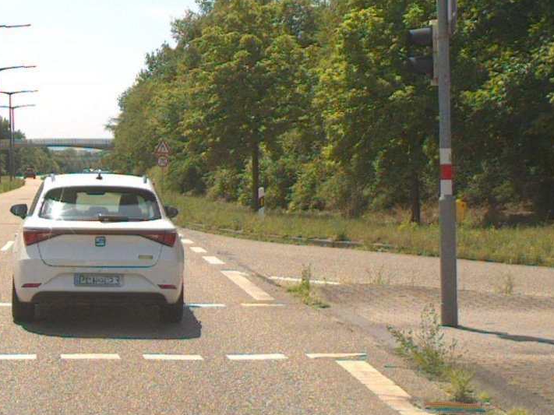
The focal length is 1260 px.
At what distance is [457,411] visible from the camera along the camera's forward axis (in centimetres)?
842

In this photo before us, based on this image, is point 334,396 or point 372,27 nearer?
point 334,396

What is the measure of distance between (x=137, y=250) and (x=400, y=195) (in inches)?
1174

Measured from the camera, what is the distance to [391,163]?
1352 inches

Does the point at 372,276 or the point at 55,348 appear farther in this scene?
the point at 372,276

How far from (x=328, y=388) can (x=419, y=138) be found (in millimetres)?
26853

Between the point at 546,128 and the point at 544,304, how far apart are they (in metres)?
17.5

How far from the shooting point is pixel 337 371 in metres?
9.77

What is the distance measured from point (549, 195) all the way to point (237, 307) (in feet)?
74.6

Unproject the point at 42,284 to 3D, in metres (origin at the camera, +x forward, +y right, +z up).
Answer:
(11.34, -2.13, -0.68)

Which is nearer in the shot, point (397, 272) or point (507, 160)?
point (397, 272)

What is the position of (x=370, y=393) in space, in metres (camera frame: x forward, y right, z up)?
(8.98, 0.64, -1.23)

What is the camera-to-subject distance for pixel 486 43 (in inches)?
1504

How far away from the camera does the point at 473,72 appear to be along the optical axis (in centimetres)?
3349

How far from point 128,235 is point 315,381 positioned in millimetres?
2818

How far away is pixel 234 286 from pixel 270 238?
11006 mm

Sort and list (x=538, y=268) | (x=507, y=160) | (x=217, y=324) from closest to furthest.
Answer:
1. (x=217, y=324)
2. (x=538, y=268)
3. (x=507, y=160)

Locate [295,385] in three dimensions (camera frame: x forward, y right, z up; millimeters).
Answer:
(9156, 127, -1217)

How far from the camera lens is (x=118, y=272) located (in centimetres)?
1138

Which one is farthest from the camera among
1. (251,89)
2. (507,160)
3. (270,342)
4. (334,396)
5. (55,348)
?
(251,89)

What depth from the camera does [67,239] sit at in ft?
37.4

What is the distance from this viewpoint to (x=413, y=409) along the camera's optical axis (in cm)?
828

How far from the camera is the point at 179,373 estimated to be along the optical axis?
964 cm
